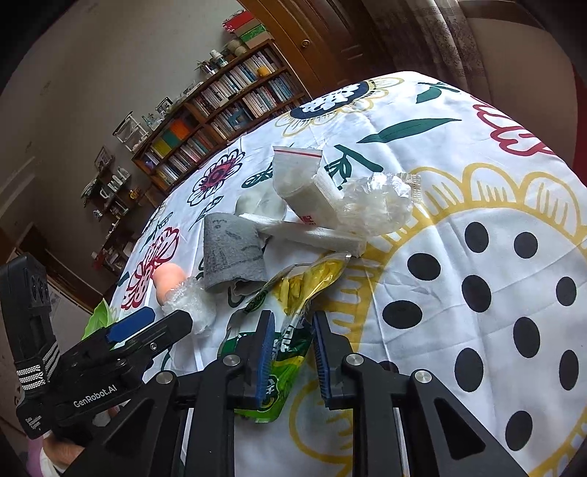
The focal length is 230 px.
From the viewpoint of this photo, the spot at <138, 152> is 60.9 in away.
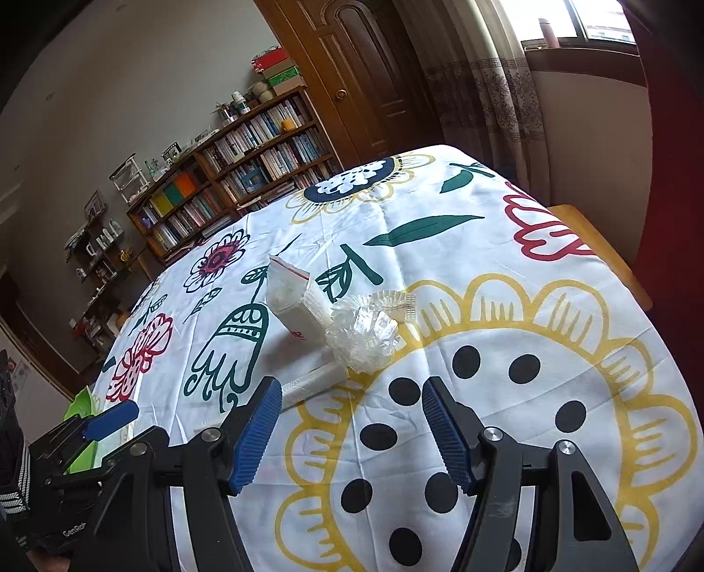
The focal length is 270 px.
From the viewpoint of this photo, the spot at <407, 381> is 5.9 in away.
